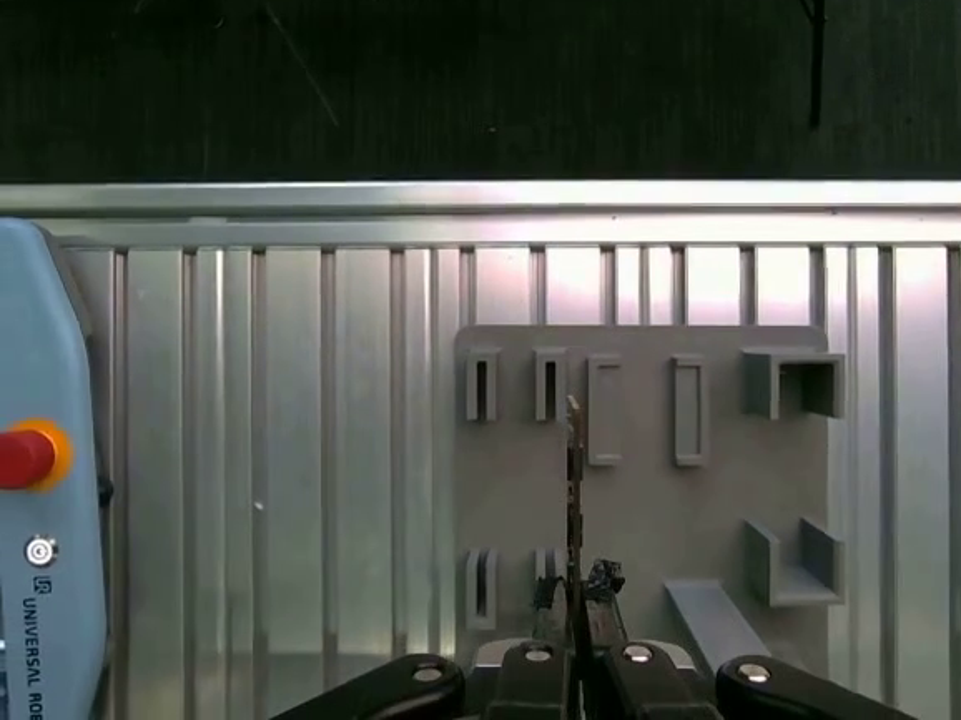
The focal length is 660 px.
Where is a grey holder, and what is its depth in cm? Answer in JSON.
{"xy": [810, 582], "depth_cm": 34.0}
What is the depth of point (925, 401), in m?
0.371
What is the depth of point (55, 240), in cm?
35.3
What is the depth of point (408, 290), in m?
0.372
